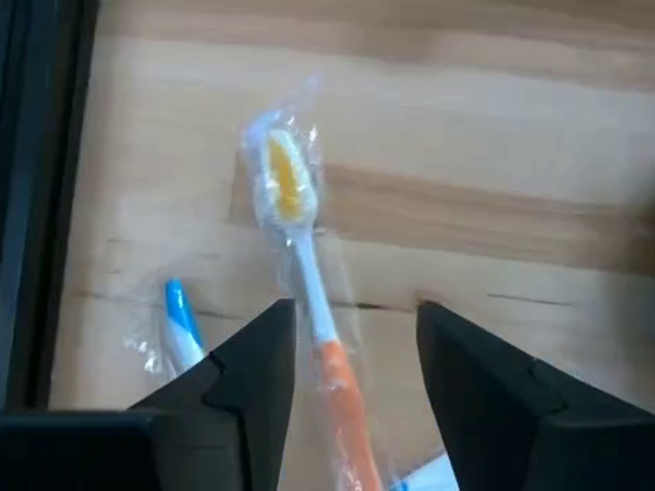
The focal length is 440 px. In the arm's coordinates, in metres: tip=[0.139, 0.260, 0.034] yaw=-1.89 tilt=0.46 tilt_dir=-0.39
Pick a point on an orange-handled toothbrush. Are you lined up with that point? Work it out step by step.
Orange-handled toothbrush: pixel (310, 292)
Where the gripper would land: (345, 320)
Offset right in the picture ≈ -0.010 m
Offset up in the picture ≈ 0.008 m
Picture right, in the arm's axes = (cos(yaw), sin(yaw)) = (cos(-1.89), sin(-1.89)) = (-0.314, -0.949)
Picture up, in the arm's axes = (-sin(yaw), cos(yaw)) = (0.949, -0.314)
Move = offset right × picture right + offset up × picture up = -0.010 × (-0.314, -0.949) + 0.008 × (0.949, -0.314) = (0.011, 0.007) m
New position = tip + move = (0.139, 0.260) + (0.011, 0.007) = (0.150, 0.267) m
Distance to move = √(0.011² + 0.007²) = 0.013 m
Lined up (within 0.02 m)? 0.013 < 0.02, so yes
